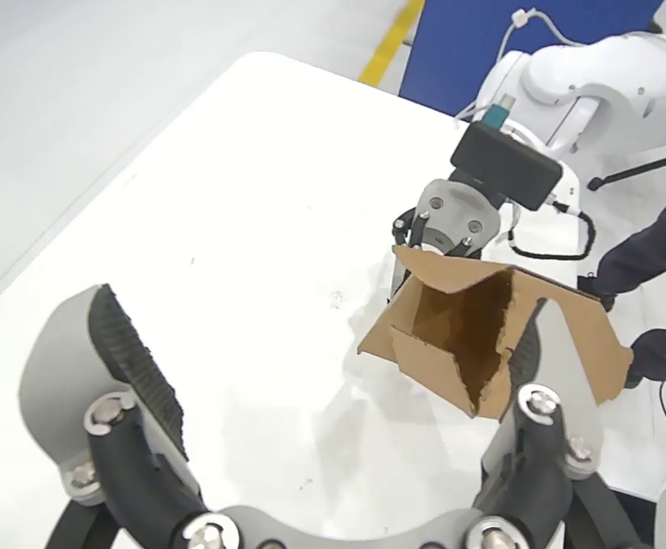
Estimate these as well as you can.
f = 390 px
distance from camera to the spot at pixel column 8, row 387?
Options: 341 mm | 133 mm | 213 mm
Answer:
341 mm
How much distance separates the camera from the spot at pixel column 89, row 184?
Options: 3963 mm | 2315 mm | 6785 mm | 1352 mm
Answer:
1352 mm
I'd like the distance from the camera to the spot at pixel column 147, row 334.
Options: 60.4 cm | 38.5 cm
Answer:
38.5 cm
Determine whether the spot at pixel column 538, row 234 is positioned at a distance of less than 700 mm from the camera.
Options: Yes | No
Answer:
Yes
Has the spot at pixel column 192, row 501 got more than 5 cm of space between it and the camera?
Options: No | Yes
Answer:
Yes
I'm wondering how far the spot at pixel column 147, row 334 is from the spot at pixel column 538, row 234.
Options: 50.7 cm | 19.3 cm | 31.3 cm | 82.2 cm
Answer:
50.7 cm
